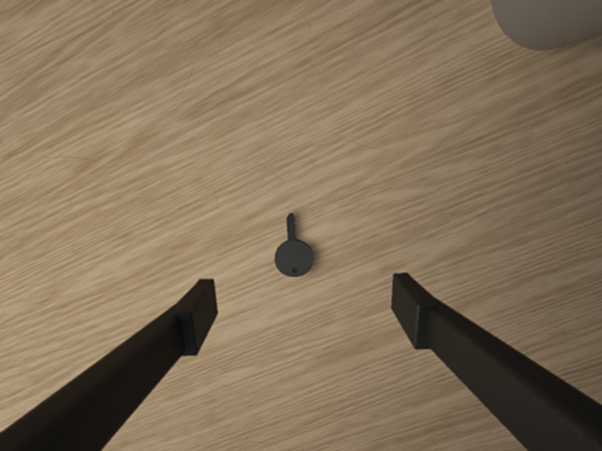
> Quick sanity check: the spot at pixel 153,427 more than 100 millimetres out from the camera? Return a boolean.
true
> From the camera, how far is the key at 293,253? Roughly is fine. Don't use digits.
one hundred ninety millimetres
> does the spot at pixel 219,228 sit further than 100 millimetres away from the lens
Return a boolean.
true
> If I drew a straight line from the key at 293,253 to the spot at pixel 153,427, how long would it be? Roughly is fine. Don't use digits.
one hundred ninety-eight millimetres
